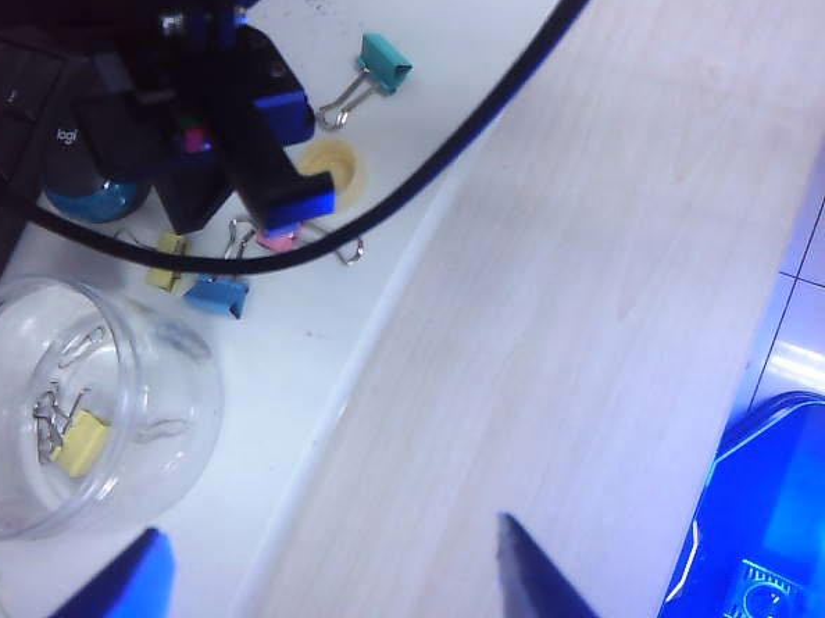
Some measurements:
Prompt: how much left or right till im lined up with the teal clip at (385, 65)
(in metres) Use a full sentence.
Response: The lateral move that lines the hand up with the teal clip at (385, 65) is 0.004 meters right.

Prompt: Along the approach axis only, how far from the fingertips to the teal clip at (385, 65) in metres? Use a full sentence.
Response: To be level with the teal clip at (385, 65), the gripper must still advance 0.244 meters.

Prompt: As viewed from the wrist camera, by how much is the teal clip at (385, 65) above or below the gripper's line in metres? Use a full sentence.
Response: In the gripper's frame, the teal clip at (385, 65) sits relative to its pointing line, up or down, at 0.027 meters up.

